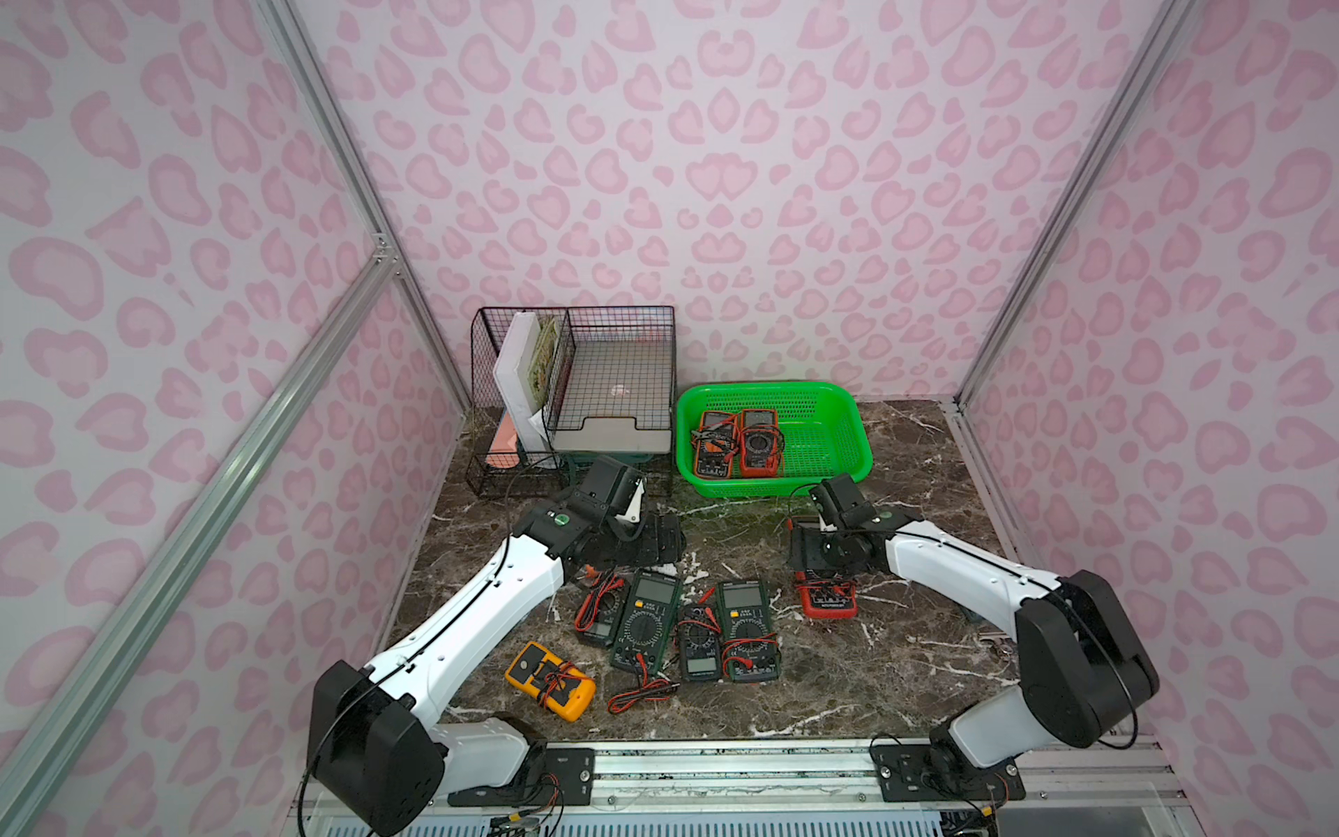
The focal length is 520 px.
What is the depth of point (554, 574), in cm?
52.6
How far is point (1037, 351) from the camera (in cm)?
103.2
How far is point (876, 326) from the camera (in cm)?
112.3
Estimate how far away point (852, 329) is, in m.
1.13
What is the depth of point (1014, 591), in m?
0.49
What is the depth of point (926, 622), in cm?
89.6
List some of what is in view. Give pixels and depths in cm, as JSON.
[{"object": "black wire desk organizer", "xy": [544, 383], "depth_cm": 100.0}, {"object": "red small Delixi multimeter", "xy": [759, 429], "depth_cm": 109.6}, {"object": "orange multimeter tall", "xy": [716, 436], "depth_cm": 109.8}, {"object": "white upright folder", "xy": [526, 369], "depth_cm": 96.5}, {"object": "large green multimeter", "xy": [646, 624], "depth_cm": 87.0}, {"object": "green multimeter", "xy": [751, 651], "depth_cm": 83.2}]
